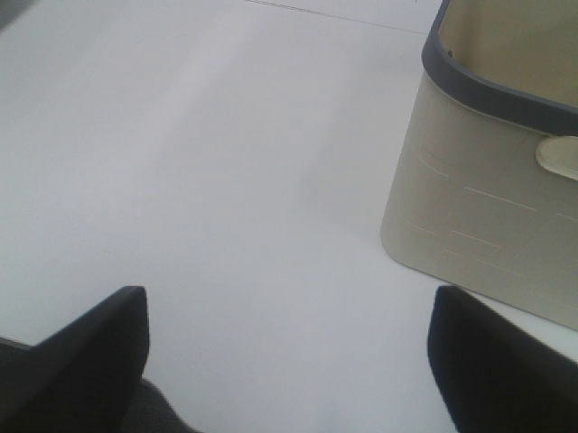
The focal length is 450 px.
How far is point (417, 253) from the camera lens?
395 millimetres

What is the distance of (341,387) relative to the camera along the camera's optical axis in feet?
1.15

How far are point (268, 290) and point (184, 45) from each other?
15.39 inches

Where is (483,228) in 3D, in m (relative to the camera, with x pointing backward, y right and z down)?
(-0.336, 0.144, 0.021)

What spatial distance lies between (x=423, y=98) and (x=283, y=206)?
205 mm

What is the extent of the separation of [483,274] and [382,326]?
0.311ft

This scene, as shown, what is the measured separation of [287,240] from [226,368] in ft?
0.43

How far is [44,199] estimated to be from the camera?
442 millimetres

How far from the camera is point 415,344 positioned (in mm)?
375

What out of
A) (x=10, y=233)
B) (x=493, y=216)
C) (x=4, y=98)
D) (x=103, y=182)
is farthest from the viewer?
(x=4, y=98)

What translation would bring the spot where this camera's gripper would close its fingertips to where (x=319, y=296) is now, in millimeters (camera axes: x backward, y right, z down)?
(-276, 26, 53)

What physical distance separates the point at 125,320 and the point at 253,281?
0.988 feet

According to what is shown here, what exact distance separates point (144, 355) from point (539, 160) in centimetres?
24.7

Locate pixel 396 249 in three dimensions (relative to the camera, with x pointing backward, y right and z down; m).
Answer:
(-0.408, 0.097, 0.044)

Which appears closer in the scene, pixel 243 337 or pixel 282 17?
pixel 243 337

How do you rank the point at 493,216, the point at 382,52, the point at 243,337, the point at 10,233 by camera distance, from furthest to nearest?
the point at 382,52
the point at 10,233
the point at 243,337
the point at 493,216

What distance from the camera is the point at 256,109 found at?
1.804ft

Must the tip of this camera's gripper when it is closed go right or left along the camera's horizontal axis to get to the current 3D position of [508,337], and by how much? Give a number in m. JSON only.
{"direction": "right", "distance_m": 0.043}

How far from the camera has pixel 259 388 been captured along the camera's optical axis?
344 millimetres

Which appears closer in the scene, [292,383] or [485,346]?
[485,346]

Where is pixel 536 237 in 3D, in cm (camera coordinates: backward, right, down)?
(-32.3, 17.4, 2.6)

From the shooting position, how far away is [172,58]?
60.2 centimetres

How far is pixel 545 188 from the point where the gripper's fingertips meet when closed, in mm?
233

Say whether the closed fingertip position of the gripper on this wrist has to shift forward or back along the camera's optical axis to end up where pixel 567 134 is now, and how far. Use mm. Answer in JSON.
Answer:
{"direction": "forward", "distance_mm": 128}

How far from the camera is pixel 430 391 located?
0.35m

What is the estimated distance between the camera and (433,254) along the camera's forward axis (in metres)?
0.39

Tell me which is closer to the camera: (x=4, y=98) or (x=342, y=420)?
(x=342, y=420)
